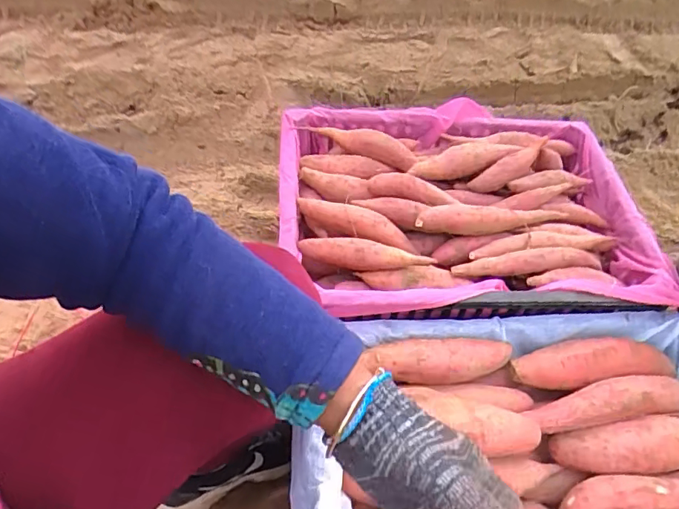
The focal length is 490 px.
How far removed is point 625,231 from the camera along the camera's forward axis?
26.83 inches

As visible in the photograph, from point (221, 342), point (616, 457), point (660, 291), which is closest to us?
point (221, 342)

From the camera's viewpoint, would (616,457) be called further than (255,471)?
No

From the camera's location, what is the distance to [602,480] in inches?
20.28

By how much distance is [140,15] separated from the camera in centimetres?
138.4

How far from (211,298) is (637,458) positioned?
486 mm

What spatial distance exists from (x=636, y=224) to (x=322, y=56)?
3.481 feet

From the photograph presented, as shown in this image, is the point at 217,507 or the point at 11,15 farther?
the point at 11,15

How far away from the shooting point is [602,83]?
1.624 m

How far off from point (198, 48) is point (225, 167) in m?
0.401

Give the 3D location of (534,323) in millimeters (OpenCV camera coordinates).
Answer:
(242, 85, 596)

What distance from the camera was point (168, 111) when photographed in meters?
1.181

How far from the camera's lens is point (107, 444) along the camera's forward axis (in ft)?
1.397

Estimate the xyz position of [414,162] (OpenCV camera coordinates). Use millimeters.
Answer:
(109, -133, 705)

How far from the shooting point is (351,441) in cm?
30.6

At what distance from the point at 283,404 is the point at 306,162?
47.0 centimetres

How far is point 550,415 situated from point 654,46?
1.890 metres

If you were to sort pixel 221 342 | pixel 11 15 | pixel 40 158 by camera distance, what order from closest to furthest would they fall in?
pixel 40 158
pixel 221 342
pixel 11 15

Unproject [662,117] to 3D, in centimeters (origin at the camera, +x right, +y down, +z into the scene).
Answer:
(105.4, -44.7, 154.7)

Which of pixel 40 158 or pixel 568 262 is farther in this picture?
pixel 568 262

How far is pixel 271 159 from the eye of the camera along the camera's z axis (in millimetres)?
1223

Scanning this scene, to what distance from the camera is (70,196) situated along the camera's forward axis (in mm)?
273

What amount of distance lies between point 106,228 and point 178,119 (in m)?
0.962
